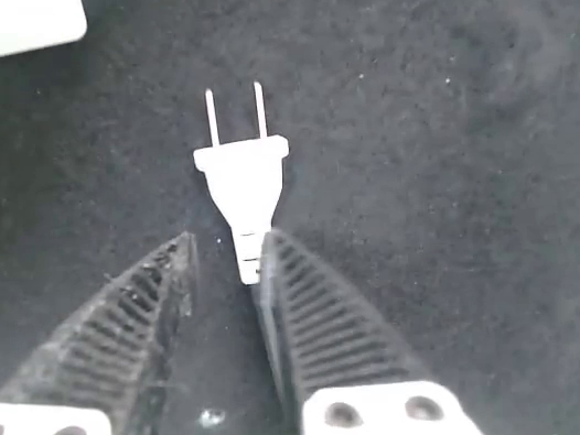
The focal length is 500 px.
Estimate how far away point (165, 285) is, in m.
0.11
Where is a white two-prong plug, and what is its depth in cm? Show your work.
Pixel: (242, 175)
Edge pixels: (205, 174), (281, 189)
Size in the image = √((281 − 205)² + (189 − 174)²) = 77 px
Physical size ≈ 2.1 cm
Distance = focal length × physical size / size in the image = 500 × 2.1 / 77 = 13.6 cm
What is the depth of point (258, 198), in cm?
13.3
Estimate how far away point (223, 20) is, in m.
0.13
